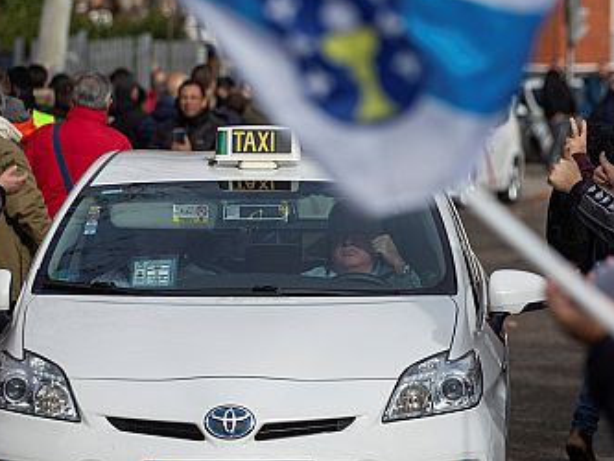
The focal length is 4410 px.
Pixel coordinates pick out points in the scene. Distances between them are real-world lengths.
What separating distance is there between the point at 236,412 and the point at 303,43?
7.90 m

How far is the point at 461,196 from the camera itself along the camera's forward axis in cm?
679

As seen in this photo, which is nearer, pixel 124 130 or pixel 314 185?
pixel 314 185

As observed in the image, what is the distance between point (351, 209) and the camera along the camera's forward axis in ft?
52.2

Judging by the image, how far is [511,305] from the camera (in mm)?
15218

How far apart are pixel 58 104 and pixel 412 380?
1818 centimetres

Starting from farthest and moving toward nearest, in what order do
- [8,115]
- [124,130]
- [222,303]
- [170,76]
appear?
[170,76]
[124,130]
[8,115]
[222,303]

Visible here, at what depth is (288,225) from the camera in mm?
15914

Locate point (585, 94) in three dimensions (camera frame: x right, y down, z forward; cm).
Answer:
(472, -230, 7475)

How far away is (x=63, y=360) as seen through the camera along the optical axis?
1424cm

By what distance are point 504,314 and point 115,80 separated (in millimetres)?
22632

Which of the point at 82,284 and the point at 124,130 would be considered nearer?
the point at 82,284

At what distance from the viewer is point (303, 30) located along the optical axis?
5.93 m

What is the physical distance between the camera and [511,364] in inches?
1046

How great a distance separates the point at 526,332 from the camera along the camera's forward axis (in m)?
30.1

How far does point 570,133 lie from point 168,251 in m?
1.51

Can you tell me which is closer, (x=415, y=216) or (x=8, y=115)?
(x=415, y=216)

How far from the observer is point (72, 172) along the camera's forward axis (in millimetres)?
22688

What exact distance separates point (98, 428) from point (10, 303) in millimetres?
1471

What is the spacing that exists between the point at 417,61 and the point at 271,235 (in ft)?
32.3

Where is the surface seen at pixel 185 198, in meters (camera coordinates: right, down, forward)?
(-0.45, -0.12, 16.16)

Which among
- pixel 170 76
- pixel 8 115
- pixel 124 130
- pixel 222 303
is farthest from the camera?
pixel 170 76

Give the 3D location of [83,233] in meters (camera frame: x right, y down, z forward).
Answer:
(-0.80, 0.01, 15.79)
